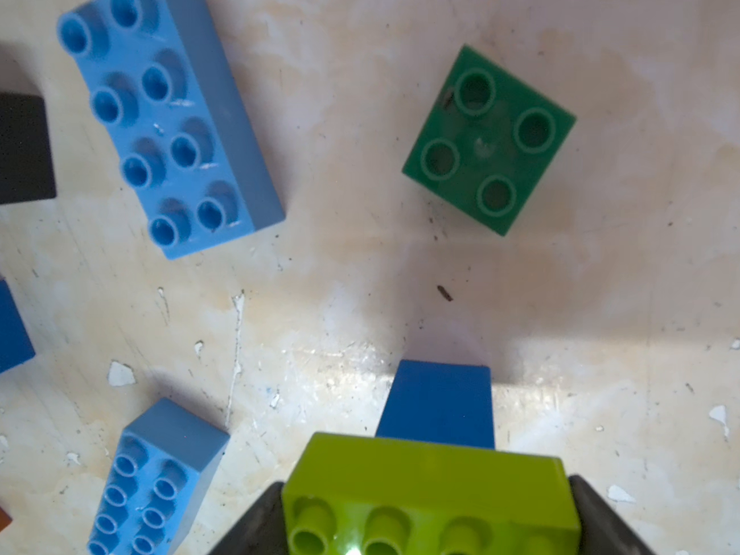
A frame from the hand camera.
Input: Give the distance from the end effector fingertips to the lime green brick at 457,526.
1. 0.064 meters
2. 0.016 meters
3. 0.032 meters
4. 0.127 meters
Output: 2
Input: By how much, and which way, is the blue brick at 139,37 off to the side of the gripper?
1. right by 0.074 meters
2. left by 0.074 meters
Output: 2
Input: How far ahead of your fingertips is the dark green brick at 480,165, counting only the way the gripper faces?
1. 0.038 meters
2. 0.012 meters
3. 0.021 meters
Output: 1
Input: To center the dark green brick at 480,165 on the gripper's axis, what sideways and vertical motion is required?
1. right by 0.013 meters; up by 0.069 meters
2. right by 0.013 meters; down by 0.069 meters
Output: 1
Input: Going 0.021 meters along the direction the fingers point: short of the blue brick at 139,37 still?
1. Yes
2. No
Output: 1
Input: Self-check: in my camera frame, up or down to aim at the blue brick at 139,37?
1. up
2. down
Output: 1
